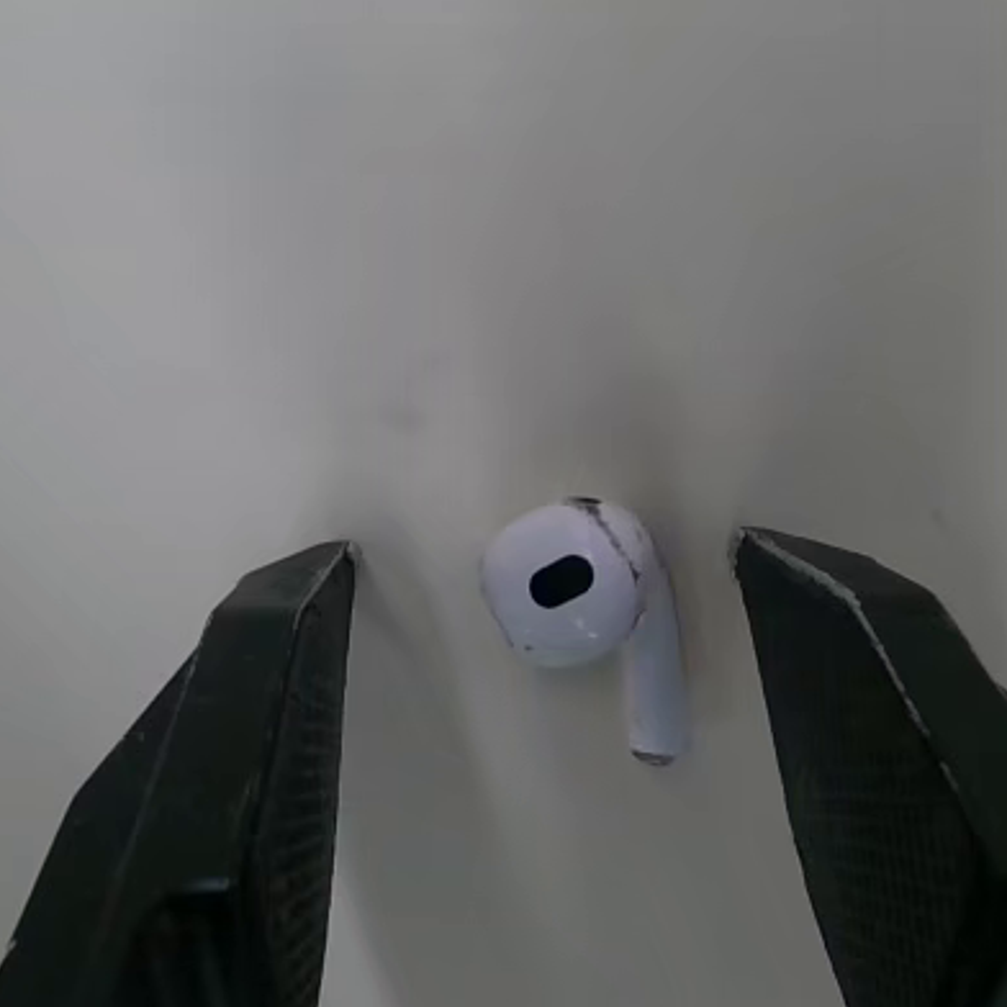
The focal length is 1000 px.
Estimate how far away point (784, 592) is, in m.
0.09
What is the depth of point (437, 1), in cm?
9.0
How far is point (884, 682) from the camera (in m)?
0.07
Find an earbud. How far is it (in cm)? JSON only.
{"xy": [576, 581], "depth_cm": 9.7}
